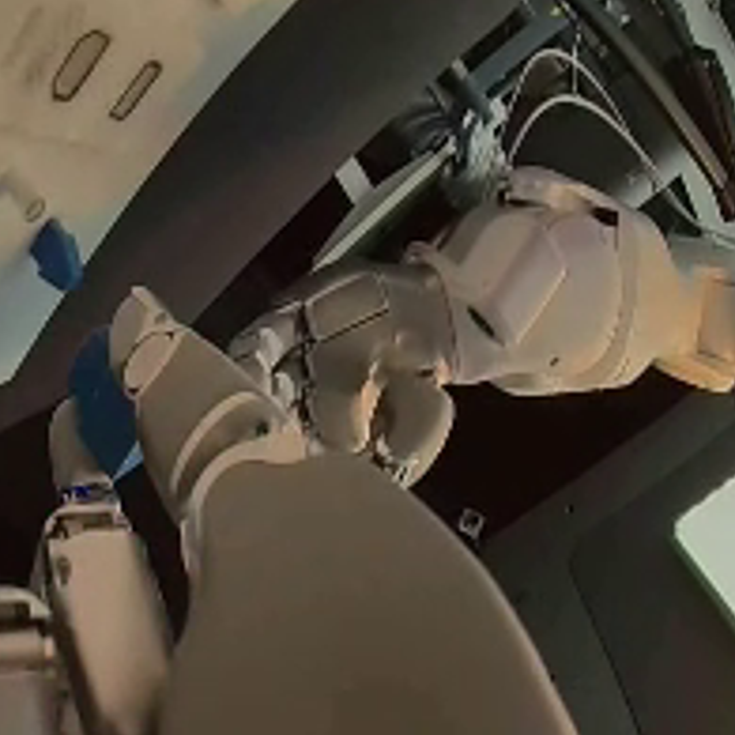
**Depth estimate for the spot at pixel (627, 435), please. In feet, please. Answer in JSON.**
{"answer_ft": 9.9}

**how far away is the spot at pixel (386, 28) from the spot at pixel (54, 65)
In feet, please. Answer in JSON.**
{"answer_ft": 0.9}

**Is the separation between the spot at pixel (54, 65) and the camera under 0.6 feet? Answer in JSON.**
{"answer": true}

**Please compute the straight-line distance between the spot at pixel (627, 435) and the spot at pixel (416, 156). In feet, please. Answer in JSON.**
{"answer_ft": 6.9}

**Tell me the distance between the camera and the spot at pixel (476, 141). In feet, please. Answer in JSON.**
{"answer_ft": 4.8}

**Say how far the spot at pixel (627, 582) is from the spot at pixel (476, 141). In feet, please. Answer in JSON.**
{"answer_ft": 5.2}

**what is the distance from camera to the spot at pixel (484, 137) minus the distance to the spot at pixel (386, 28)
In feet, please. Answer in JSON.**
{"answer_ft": 3.6}

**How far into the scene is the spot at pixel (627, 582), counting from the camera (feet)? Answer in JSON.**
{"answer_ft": 6.8}

